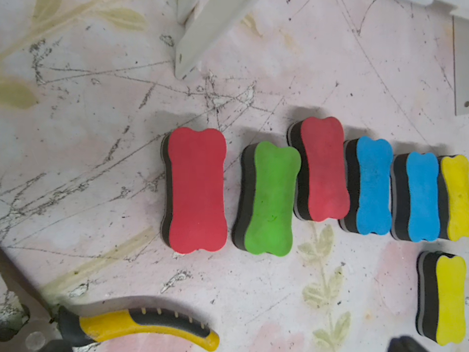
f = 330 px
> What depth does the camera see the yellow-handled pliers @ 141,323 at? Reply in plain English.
Looks like 192 mm.
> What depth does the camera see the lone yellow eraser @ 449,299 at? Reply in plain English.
Looks like 290 mm.
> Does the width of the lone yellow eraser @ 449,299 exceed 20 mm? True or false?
True.
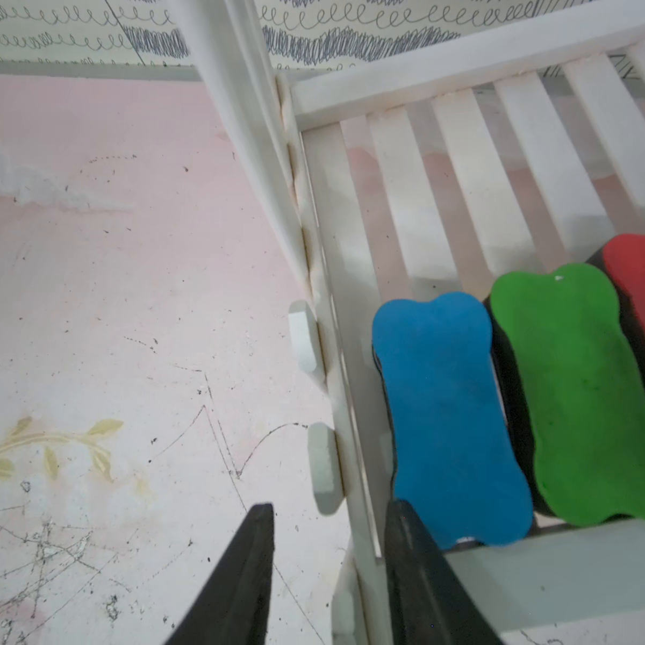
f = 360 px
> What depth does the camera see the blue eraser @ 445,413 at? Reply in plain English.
Looks like 109 mm.
